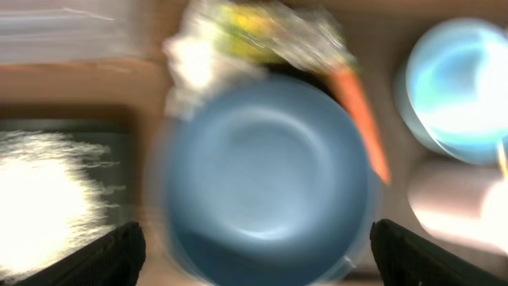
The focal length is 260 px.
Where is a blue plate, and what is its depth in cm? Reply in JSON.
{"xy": [268, 202], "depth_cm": 27.4}
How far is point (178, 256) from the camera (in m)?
0.225
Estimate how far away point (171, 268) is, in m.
0.272
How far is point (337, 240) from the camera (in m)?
0.252
